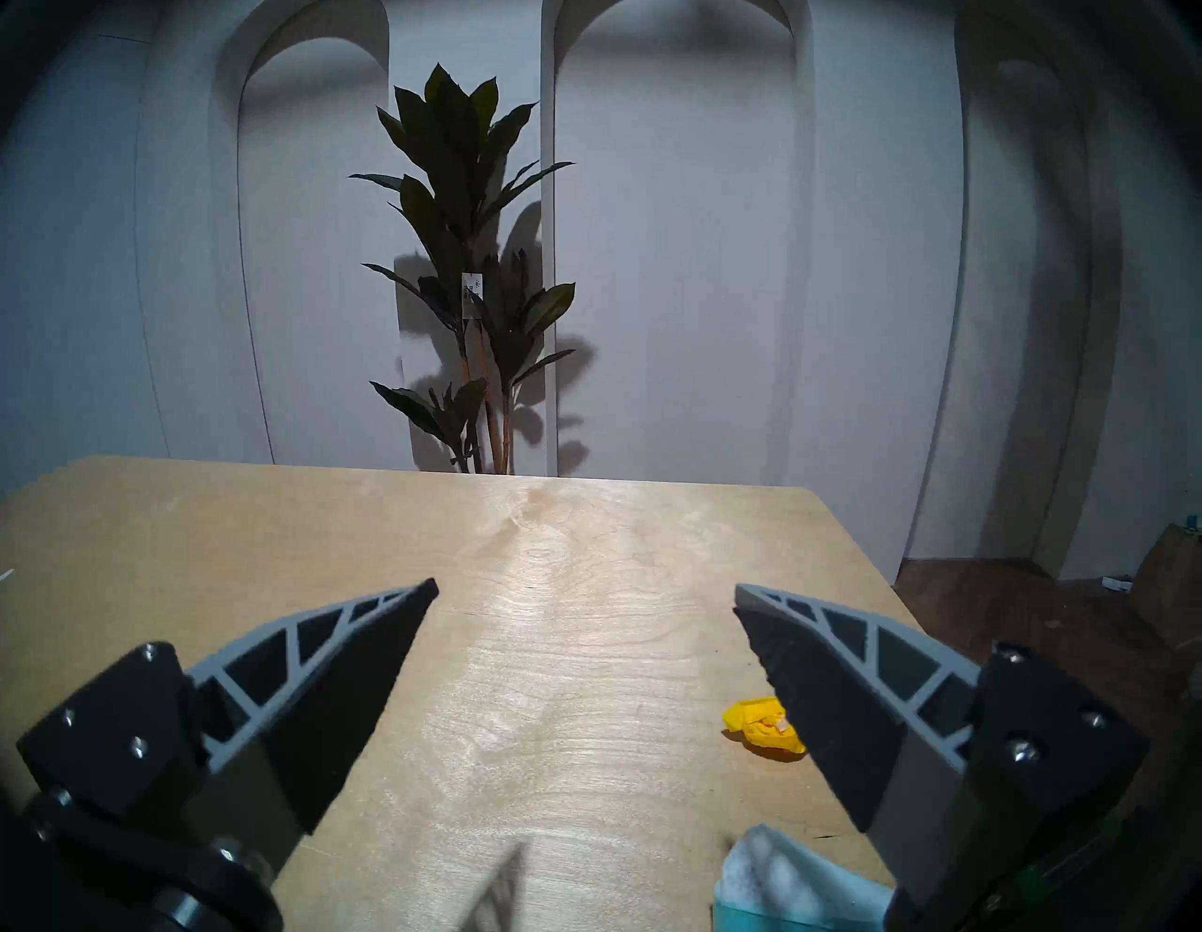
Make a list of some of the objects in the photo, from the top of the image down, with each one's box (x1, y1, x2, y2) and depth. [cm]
- green potted plant: [351, 65, 574, 473], 100.3 cm
- yellow crumpled object: [723, 696, 806, 754], 20.8 cm

